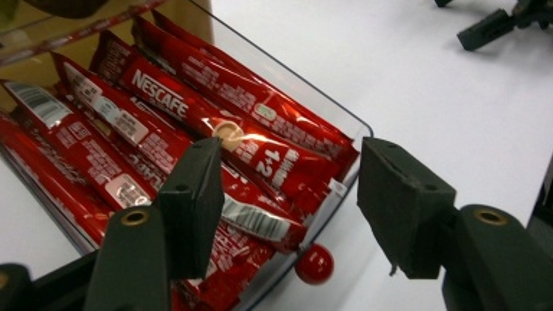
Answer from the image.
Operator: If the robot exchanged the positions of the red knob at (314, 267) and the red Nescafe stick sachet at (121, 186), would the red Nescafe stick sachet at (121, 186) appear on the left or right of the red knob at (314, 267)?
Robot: Right
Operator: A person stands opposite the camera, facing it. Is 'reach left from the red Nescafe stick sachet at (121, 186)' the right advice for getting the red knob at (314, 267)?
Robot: Yes
